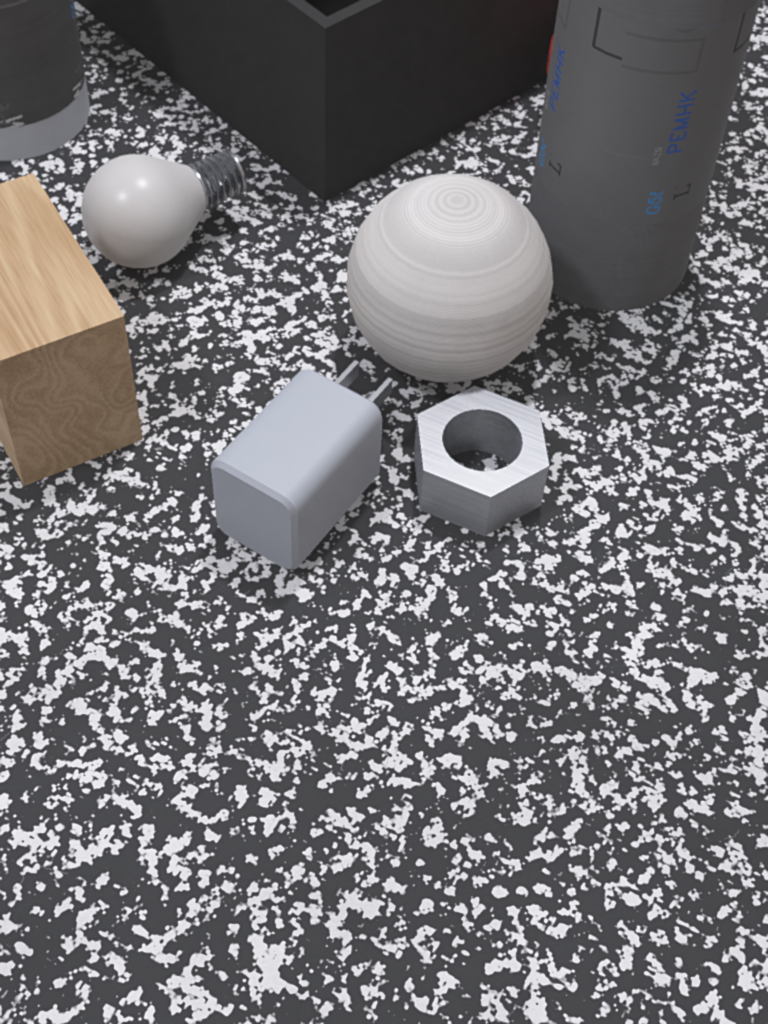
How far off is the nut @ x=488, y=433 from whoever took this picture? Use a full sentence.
The camera depth at the nut @ x=488, y=433 is 46.3 cm.
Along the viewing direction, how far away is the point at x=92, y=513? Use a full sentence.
The point at x=92, y=513 sits 45.0 cm from the camera.
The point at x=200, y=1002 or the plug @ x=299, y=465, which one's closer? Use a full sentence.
Comparing the plug @ x=299, y=465 and the point at x=200, y=1002, the smaller distance from the camera belongs to the point at x=200, y=1002.
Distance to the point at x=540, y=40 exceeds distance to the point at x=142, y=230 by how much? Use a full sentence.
In this image, the point at x=540, y=40 is behind the point at x=142, y=230 by roughly 8.0 cm.
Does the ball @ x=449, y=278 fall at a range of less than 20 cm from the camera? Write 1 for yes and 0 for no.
0
